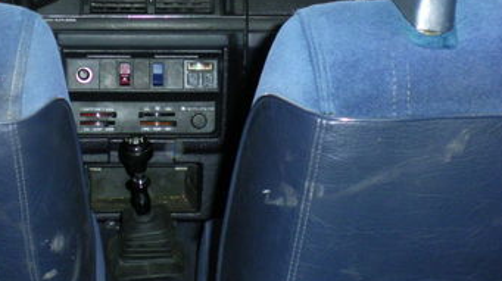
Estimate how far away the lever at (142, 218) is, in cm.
142.0
